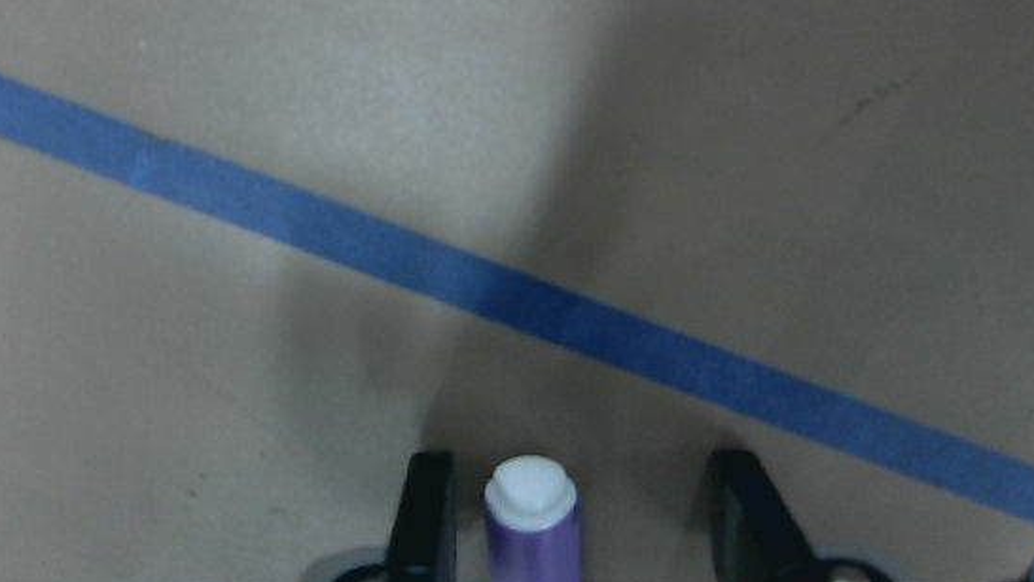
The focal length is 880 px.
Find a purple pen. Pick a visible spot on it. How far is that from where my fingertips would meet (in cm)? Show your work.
Where the fingertips would meet: at (578, 500), depth ≈ 16.0 cm
Purple pen: at (533, 524), depth ≈ 14.1 cm
Ahead = object depth − fingertip depth = 14.1 − 16.0 = -1.9 cm
Right of the fingertips ≈ -0.9 cm
Down from the fingertips ≈ -0.3 cm
Distance = √(ahead² + right² + down²) = √((-1.9)² + (-0.9)² + (-0.3)²) = 2.1 cm
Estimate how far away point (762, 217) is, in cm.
13.8
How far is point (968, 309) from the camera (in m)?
0.142
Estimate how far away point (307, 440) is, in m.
0.153
